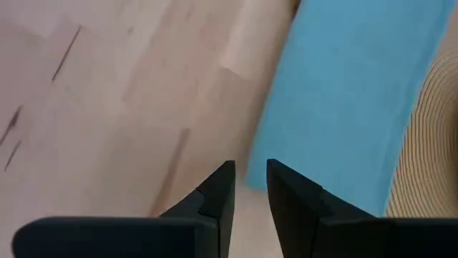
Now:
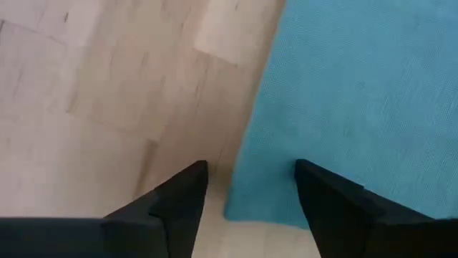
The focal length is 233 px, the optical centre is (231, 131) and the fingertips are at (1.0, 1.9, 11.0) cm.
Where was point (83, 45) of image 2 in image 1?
[140, 54]
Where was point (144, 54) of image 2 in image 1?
[185, 67]
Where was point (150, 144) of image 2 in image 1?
[185, 130]
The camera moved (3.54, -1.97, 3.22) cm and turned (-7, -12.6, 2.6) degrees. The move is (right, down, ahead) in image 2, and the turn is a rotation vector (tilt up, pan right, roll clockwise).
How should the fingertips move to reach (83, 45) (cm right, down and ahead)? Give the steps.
In image 1: (140, 54)
Lens distortion: small
Without the rotation = (140, 54) rotated by (7, 12.6, -2.6) degrees = (189, 30)
Disparity in x = 189 − 83 = 106 px
Pixels from centre = 189 − 231 = -42 px
Depth = (focal length × move right − pixels from centre × move ahead) / disparity = (233 × 3.54 − (-42) × 3.22) / 106 = (824.82 − (-135.24)) / 106 = 960.06 / 106 = 9.1 cm
Right of the camera = (x − centre x) × depth / focal length = (83 − 231) × 9.1 / 233 = -5.8 cm
Down from the camera = (y − centre y) × depth / focal length = (45 − 131) × 9.1 / 233 = -3.4 cm
From the fingertips = (right, down, depth) − fingertips = (-5.8, -3.4, 9.1) − (1.0, 1.9, 11.0) = (-6.8, -5.3, -1.9) cm
Between the fingers? no
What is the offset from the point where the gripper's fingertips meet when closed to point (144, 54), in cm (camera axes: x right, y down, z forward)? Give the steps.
In image 1: (185, 67)
Lens distortion: small
Without the rotation = (185, 67) rotated by (7, 12.6, -2.6) degrees = (232, 38)
Disparity in x = 232 − 144 = 88 px
Pixels from centre = 232 − 231 = 1 px
Depth = (focal length × move right − pixels from centre × move ahead) / disparity = (233 × 3.54 − 1 × 3.22) / 88 = (824.82 − 3.22) / 88 = 821.6 / 88 = 9.3 cm
Right of the camera = (x − centre x) × depth / focal length = (144 − 231) × 9.3 / 233 = -3.5 cm
Down from the camera = (y − centre y) × depth / focal length = (54 − 131) × 9.3 / 233 = -3.1 cm
From the fingertips = (right, down, depth) − fingertips = (-3.5, -3.1, 9.3) − (1.0, 1.9, 11.0) = (-4.5, -5.0, -1.7) cm
Between the fingers? no
